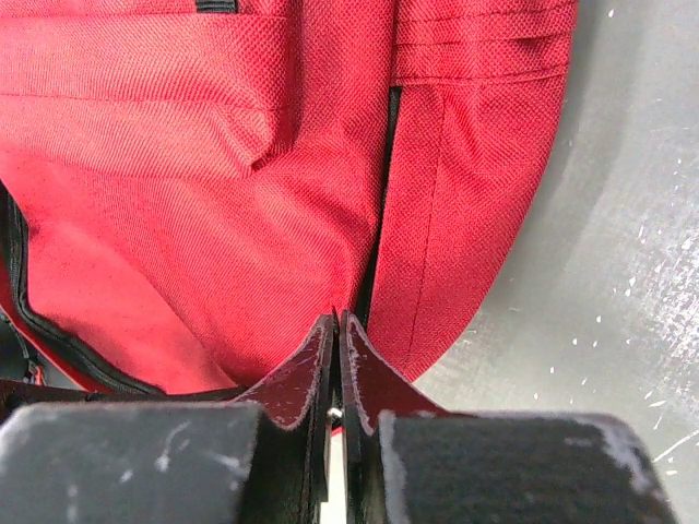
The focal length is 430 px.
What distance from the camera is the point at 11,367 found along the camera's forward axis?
360 millimetres

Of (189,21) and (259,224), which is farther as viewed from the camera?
(259,224)

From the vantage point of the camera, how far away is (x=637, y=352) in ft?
0.523

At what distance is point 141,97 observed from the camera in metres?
0.144

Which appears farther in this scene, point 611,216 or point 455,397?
point 455,397

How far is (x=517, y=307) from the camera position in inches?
7.01

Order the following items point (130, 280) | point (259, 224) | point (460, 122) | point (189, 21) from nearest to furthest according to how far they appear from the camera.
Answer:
1. point (189, 21)
2. point (460, 122)
3. point (259, 224)
4. point (130, 280)

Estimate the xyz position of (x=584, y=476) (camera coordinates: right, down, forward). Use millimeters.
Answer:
(17, 15, 31)

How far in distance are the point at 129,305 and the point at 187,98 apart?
0.552 ft

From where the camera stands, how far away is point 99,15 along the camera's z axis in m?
0.138

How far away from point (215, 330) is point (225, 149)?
110 mm

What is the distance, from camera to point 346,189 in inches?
6.31

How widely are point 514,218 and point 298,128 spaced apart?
0.083m

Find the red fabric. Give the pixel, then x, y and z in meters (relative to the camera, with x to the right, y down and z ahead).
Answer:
(218,197), at (-0.054, -0.029, 0.178)

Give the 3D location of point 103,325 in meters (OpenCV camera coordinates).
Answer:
(-0.159, 0.039, 0.275)

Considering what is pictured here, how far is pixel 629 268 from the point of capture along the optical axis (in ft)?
0.510

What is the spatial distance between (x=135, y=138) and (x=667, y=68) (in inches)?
7.26

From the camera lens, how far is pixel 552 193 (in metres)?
0.163
